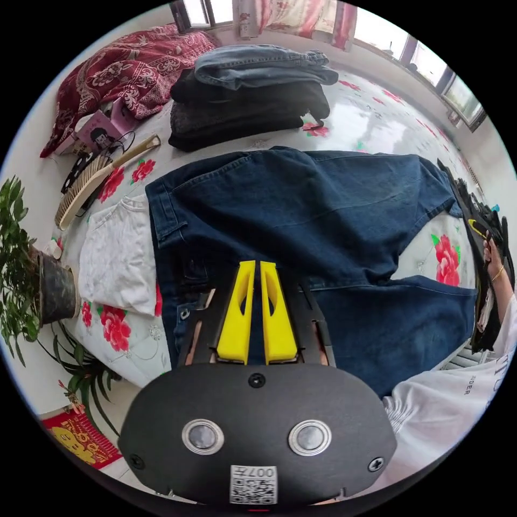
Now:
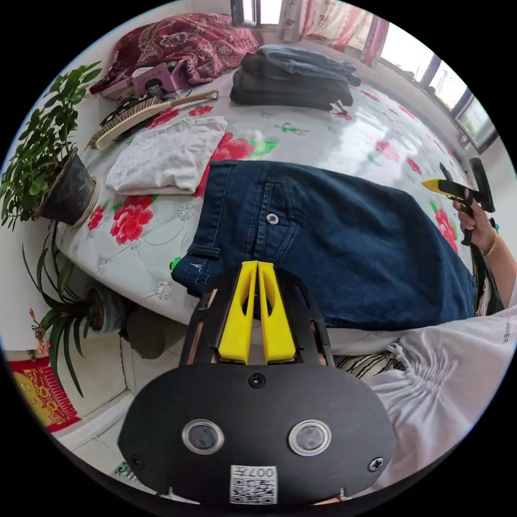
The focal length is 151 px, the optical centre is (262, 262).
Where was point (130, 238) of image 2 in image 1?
[122, 347]
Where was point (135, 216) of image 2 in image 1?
[117, 326]
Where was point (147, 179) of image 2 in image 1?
[110, 300]
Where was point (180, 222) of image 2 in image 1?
[154, 341]
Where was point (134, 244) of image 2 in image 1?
[127, 354]
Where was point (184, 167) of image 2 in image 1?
[136, 287]
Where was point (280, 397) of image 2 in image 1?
on the gripper
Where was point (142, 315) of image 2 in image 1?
hidden
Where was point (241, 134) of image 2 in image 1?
hidden
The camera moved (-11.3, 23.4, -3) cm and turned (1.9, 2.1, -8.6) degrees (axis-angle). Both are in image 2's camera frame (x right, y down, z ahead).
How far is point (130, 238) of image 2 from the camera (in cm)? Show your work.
Match in image 1: (122, 347)
Lens distortion: too large to triangulate
Depth ≈ 27.2 cm
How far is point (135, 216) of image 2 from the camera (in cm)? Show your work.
Match in image 1: (117, 326)
Lens distortion: too large to triangulate
Depth ≈ 28.5 cm
